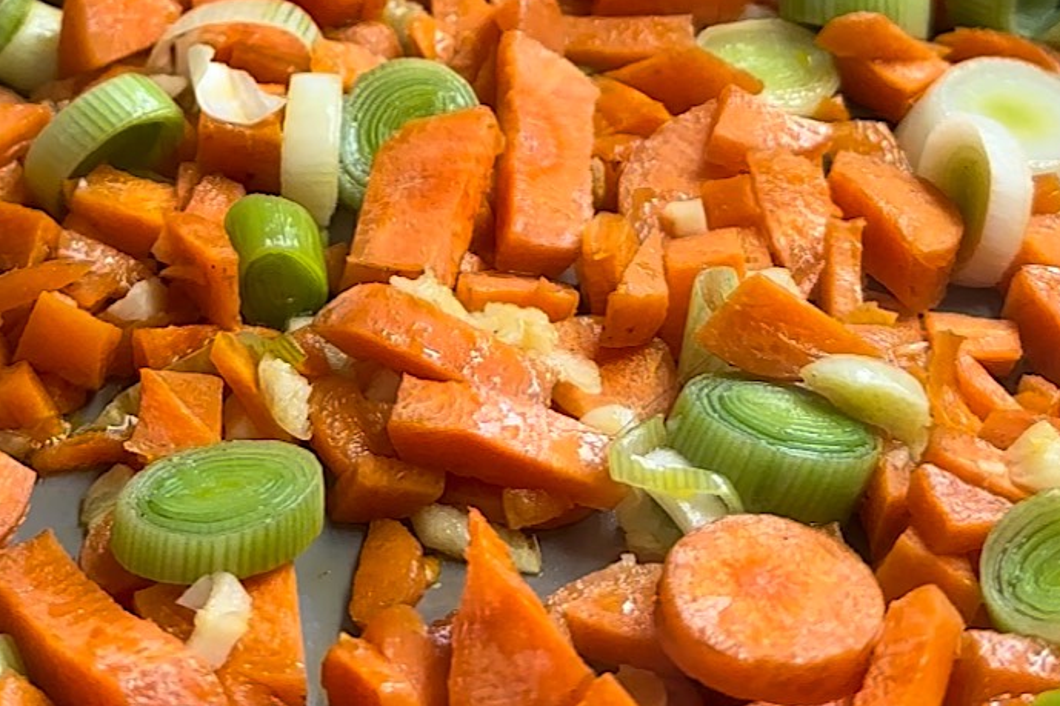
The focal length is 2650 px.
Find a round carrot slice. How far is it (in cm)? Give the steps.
Pixel: (768, 609)
Edges: (662, 582), (873, 637)
Size in the image = sqrt((873 - 662)**2 + (637 - 582)**2) = 218 px
Actual size ~ 2.1 cm
Distance = focal length * actual size / size in the image = 2650 * 2.1 / 218 = 25.5 cm
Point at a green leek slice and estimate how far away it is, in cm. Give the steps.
Pixel: (219, 509)
Edges: (113, 536), (323, 486)
Size in the image = sqrt((323 - 113)**2 + (536 - 486)**2) = 216 px
Actual size ~ 2.2 cm
Distance = focal length * actual size / size in the image = 2650 * 2.2 / 216 = 27.0 cm
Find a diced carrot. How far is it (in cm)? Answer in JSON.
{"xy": [103, 662], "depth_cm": 25.7}
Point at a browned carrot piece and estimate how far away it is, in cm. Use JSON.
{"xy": [505, 656], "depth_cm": 25.5}
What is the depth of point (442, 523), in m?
0.278
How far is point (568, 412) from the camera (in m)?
0.286
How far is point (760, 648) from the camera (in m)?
0.254
